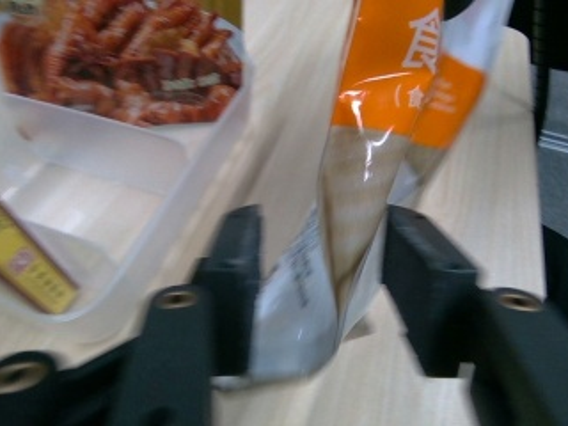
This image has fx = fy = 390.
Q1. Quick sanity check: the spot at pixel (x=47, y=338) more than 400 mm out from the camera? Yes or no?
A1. No

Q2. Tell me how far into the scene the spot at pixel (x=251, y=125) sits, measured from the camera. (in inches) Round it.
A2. Roughly 13 in.

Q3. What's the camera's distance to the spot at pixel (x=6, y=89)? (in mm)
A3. Close to 253 mm.

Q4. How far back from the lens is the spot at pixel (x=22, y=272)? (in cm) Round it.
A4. Roughly 18 cm.

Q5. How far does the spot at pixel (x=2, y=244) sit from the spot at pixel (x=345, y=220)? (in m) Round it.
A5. Best guess: 0.15 m.

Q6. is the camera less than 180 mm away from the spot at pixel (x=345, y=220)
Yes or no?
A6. Yes

